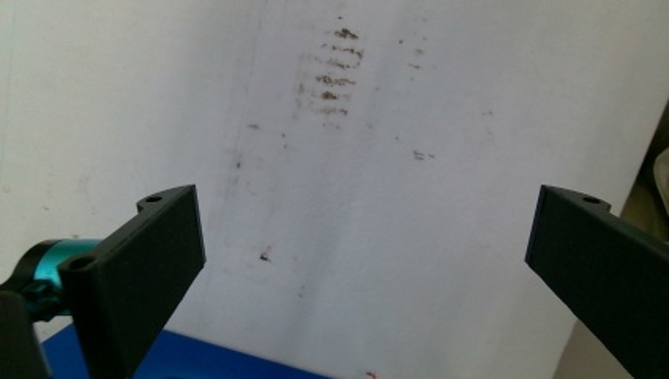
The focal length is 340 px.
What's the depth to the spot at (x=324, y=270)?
roughly 27.1cm
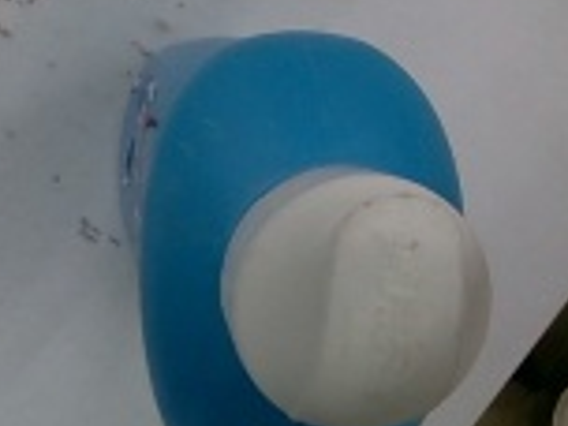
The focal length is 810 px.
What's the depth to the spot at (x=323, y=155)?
roughly 11.8cm
